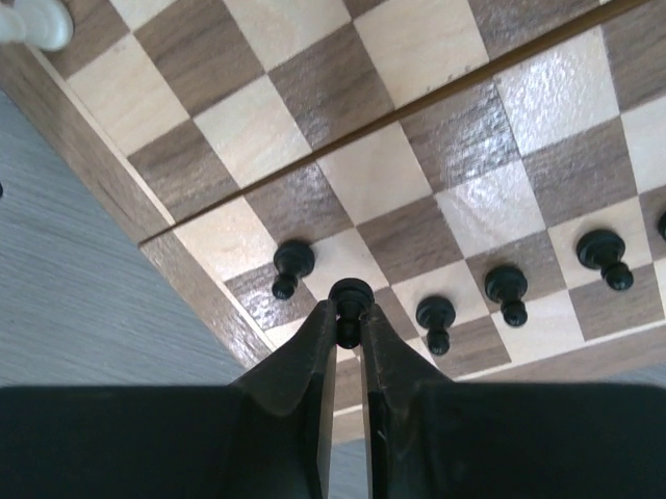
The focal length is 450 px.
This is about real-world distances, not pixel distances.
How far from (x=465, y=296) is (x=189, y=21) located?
134 mm

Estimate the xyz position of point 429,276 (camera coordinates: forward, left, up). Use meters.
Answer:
(0.172, -0.037, -0.010)

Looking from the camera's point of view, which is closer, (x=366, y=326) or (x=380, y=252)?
(x=366, y=326)

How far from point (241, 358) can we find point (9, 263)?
130 millimetres

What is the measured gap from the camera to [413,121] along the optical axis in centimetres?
14.1

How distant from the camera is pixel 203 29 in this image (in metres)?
0.14

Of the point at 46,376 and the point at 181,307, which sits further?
the point at 46,376

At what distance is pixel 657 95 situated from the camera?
12.8 cm

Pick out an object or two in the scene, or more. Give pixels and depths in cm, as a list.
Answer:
- board (409,52): 13.1 cm
- grey desk (45,303): 24.5 cm

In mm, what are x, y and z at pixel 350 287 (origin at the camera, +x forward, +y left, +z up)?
(149, -6, -13)

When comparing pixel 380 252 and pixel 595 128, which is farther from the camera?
pixel 380 252

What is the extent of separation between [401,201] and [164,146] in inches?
3.29

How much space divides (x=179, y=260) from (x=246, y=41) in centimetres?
8.9

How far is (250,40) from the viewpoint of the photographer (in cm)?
13.6

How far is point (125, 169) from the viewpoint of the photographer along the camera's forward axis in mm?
165

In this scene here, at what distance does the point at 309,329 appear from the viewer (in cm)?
11.4

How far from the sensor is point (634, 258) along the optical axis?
0.16 meters

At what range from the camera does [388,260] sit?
17.1 cm
